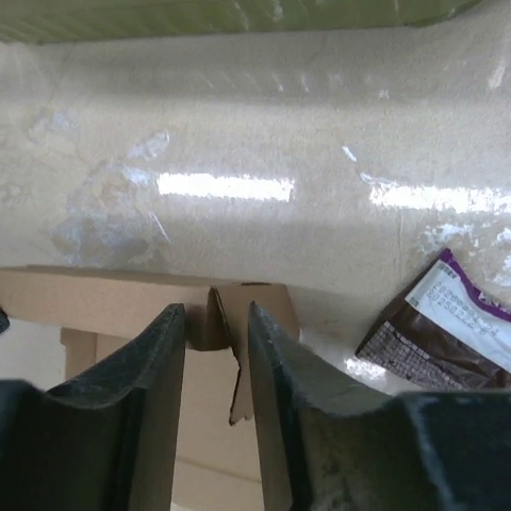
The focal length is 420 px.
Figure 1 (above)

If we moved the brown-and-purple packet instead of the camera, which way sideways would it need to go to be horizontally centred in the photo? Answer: Left
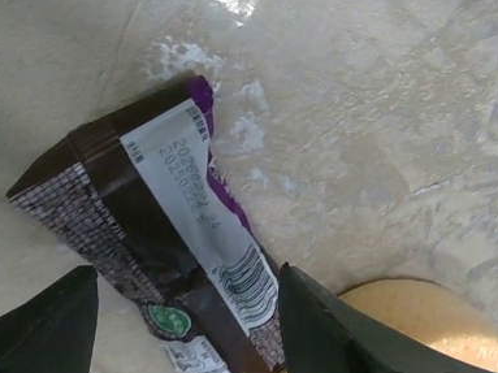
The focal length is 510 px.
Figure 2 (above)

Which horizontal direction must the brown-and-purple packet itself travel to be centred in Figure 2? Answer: Right
